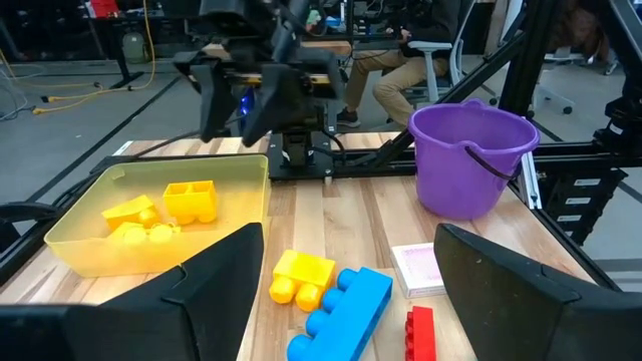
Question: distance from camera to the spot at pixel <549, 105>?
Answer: 302.4 cm

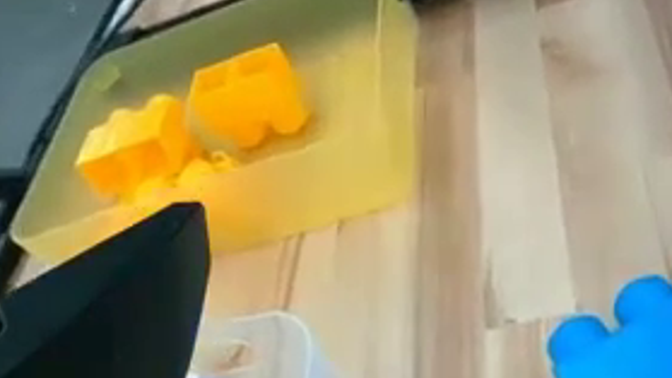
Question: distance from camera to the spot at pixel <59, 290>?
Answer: 8.0 cm

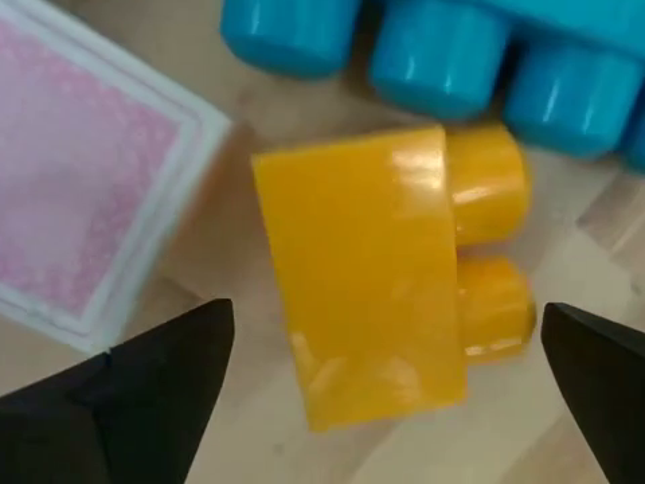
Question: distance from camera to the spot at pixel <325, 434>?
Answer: 13.7 cm

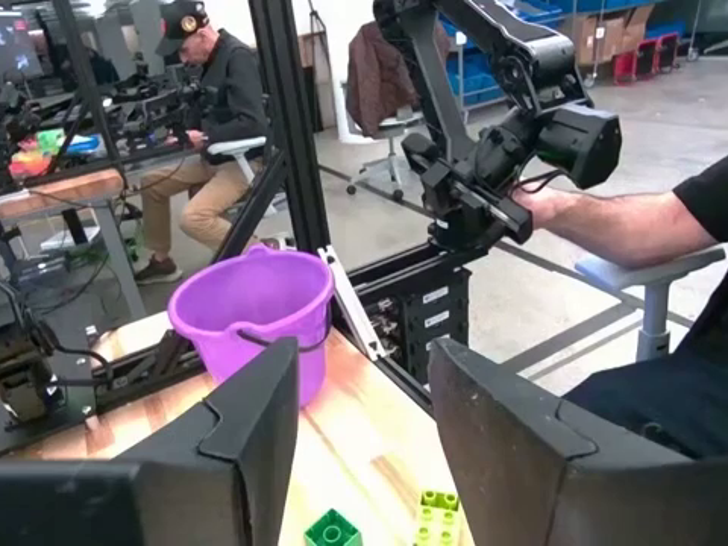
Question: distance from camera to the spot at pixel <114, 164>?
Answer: 166.2 cm

